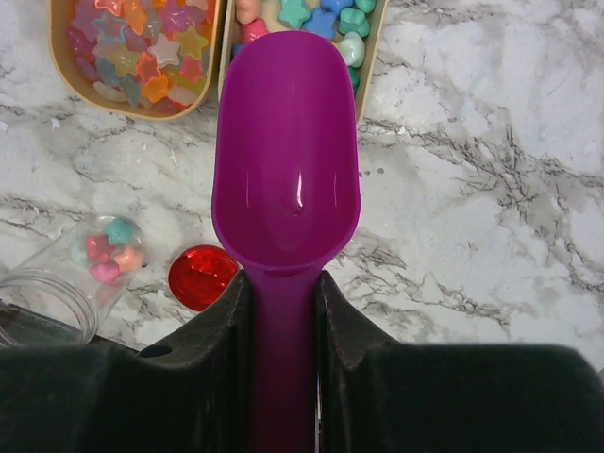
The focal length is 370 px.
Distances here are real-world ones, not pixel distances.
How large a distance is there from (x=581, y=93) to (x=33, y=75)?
443 mm

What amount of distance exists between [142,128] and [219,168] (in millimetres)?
178

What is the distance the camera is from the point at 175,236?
33.0 centimetres

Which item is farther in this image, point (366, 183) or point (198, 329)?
point (366, 183)

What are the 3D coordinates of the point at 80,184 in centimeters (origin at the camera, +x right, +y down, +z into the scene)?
(-18.7, -3.7, 30.6)

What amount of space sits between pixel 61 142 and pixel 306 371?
0.284m

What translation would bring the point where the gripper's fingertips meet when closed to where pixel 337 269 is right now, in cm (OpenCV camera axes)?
(3.7, 1.9, 20.7)

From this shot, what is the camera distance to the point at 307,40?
172mm

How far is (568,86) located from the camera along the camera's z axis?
12.23 inches

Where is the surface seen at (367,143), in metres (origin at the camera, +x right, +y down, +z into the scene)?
(0.053, -0.072, 0.314)

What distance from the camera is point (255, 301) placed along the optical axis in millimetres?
127

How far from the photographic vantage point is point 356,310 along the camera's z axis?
0.335 ft

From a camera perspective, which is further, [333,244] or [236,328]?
[333,244]

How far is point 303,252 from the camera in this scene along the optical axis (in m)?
0.134

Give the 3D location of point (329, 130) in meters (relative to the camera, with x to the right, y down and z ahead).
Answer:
(0.011, -0.044, 0.164)

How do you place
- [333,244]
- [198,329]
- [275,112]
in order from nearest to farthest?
[198,329]
[333,244]
[275,112]

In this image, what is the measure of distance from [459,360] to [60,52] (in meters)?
0.296

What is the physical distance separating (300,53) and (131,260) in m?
0.237

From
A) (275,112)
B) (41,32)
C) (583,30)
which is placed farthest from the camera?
(583,30)

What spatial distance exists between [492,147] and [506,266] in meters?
0.126

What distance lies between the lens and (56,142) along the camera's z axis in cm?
29.2

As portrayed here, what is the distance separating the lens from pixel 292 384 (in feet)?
0.396

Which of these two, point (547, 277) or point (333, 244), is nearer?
point (333, 244)

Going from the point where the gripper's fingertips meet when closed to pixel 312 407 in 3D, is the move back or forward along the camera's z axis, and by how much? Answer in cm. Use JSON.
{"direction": "back", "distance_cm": 2.8}

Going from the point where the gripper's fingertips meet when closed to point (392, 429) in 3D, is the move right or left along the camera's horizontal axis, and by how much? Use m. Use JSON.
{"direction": "right", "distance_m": 0.016}

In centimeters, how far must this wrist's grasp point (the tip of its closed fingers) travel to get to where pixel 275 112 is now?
7.7

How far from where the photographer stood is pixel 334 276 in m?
0.359
